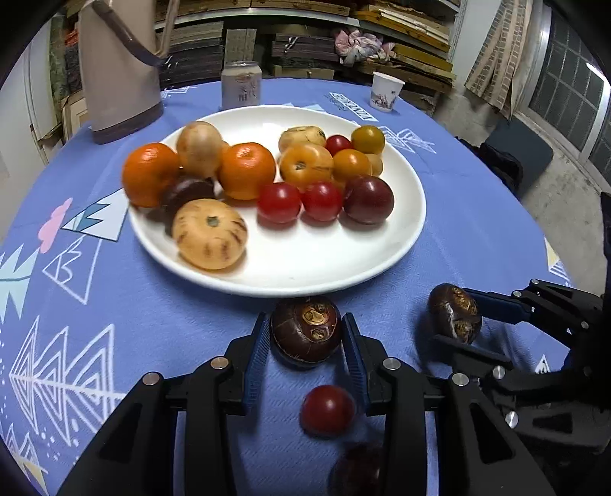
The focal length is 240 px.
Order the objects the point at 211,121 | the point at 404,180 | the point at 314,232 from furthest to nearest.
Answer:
the point at 211,121
the point at 404,180
the point at 314,232

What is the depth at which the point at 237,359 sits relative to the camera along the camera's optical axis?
83 millimetres

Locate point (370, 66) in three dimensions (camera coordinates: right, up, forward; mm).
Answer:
(361, 1080, 949)

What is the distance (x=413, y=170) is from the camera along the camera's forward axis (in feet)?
0.657

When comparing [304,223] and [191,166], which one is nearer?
[191,166]

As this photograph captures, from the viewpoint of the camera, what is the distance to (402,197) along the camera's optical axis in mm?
194

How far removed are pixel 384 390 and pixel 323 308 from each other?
0.057 m

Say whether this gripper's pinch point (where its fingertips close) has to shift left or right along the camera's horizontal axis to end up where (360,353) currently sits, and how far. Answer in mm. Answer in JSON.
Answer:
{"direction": "right", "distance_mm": 21}

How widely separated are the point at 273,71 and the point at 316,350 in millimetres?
1445

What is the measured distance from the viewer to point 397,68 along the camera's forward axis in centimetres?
96.8

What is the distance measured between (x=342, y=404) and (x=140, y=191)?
0.171 meters

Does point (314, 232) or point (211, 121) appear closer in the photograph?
point (314, 232)

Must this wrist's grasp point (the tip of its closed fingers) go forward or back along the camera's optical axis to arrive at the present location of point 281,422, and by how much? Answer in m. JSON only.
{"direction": "back", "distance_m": 0.027}

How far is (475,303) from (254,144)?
7.73 inches

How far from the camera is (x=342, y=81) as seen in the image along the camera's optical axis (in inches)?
43.75

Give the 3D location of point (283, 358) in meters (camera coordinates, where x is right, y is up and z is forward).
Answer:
(-0.013, -0.057, 0.125)

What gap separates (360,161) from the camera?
0.184 m

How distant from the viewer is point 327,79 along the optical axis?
3.530 ft

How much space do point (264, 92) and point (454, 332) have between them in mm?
526

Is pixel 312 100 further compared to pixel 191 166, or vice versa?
pixel 312 100

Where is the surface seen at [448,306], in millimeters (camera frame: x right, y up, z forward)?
(84, -28, 119)

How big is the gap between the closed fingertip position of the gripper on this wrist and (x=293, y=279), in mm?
26

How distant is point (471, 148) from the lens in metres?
0.943

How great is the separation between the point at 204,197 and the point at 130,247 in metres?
0.084

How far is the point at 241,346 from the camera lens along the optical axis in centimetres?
9.1

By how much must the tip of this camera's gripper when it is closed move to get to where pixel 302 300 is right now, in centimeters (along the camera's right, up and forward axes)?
(-0.2, 1.4, -1.0)

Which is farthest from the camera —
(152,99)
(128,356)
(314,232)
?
(152,99)
